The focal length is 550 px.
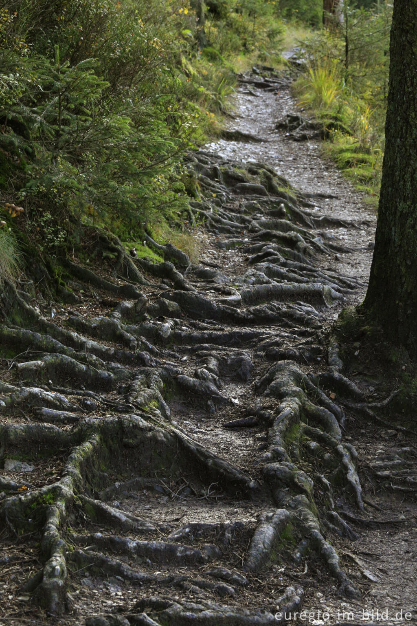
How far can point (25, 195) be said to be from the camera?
18.8 ft

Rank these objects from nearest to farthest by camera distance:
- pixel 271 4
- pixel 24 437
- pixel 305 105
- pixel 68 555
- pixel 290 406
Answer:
pixel 68 555, pixel 24 437, pixel 290 406, pixel 305 105, pixel 271 4

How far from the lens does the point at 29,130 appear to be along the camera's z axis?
5766 mm

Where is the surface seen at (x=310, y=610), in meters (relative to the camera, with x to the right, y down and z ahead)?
(0.56, 1.64, 3.05)

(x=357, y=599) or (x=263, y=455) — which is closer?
(x=357, y=599)

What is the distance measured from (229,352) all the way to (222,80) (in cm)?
1432

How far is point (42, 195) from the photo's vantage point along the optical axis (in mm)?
5902

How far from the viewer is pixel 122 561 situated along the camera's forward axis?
3066mm

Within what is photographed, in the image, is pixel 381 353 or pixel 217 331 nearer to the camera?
pixel 381 353

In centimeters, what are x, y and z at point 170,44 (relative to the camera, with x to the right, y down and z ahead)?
(-68, -477, 984)

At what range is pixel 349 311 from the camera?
5781mm

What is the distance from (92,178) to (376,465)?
3.72 metres

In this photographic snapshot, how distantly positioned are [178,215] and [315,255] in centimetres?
255

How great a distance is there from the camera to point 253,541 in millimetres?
3342

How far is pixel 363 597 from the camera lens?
3266mm

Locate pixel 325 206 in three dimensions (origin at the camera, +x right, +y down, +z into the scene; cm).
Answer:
(270, -245, 1273)

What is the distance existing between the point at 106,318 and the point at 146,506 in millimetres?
2284

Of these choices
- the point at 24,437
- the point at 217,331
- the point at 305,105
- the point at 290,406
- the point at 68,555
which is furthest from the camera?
the point at 305,105

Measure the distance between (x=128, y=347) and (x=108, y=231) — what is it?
2074 mm

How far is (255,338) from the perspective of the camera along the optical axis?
636 cm

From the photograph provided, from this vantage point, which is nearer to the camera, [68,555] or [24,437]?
[68,555]

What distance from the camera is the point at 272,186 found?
1217 centimetres

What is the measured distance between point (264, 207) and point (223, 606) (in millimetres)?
9174
